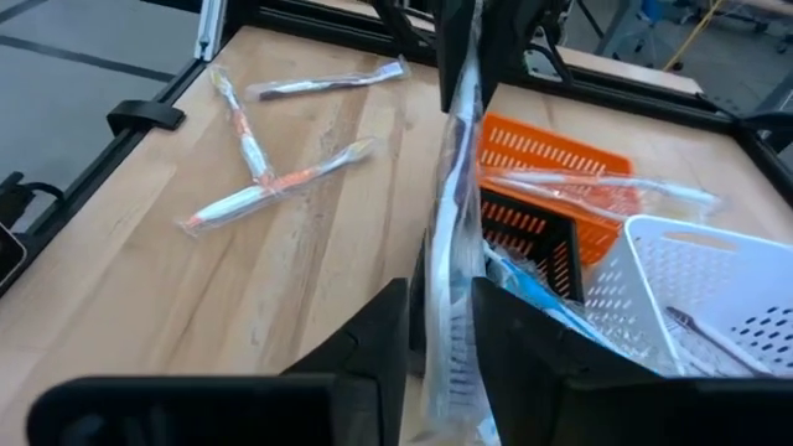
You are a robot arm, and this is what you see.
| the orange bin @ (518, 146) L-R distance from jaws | right: 10.7 centimetres |
